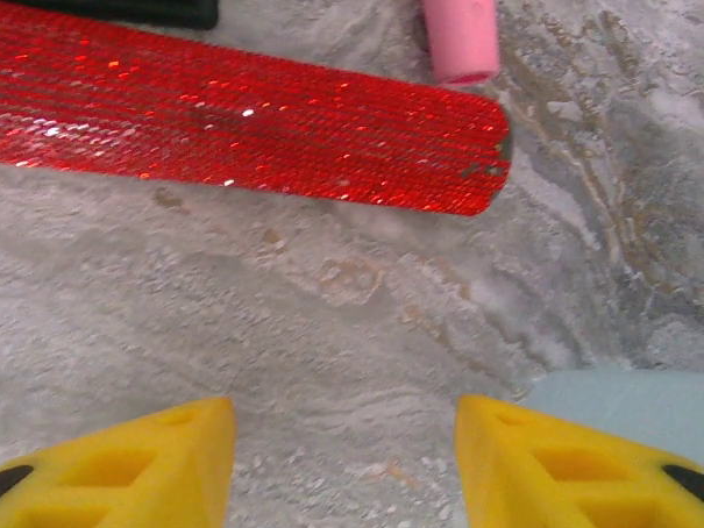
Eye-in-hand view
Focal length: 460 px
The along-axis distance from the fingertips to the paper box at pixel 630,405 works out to 7.3 cm.
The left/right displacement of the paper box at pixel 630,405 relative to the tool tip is 11.8 cm right.
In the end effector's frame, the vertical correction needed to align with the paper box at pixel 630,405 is 6.5 cm down.
